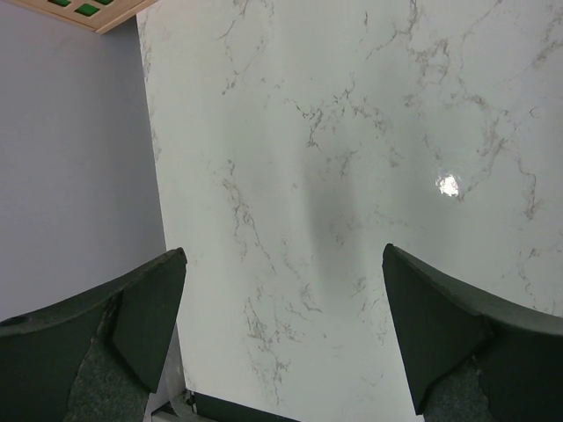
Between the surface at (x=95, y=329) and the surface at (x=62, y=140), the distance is 28.5 cm.
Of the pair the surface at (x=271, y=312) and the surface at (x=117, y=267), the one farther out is the surface at (x=117, y=267).
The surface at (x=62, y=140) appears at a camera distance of 30.2 cm.
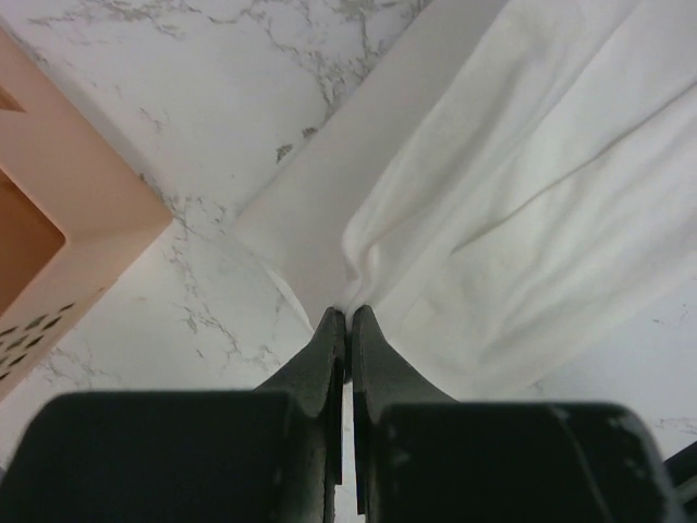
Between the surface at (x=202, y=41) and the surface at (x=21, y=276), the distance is 16.6 cm.
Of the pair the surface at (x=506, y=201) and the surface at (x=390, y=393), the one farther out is the surface at (x=506, y=201).
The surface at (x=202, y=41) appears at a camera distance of 25.0 cm.
